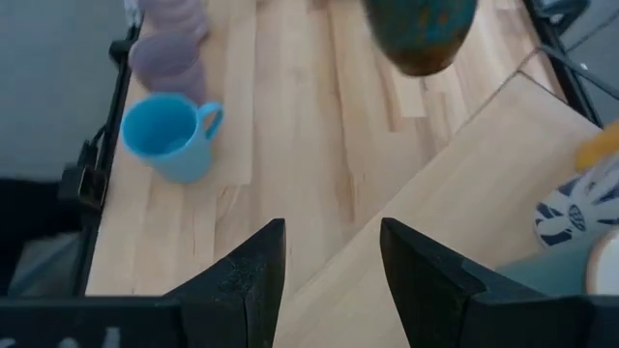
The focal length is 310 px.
Right or left — which way should the gripper go to line up with the handle? left
Would moving right or moving left take the gripper away from the purple mug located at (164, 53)? right
Is advancing the gripper 200 millimeters enough to take its fingertips past the handle? no
To bring the purple mug over to the handle, does the robot need to move it down or up in the image? down
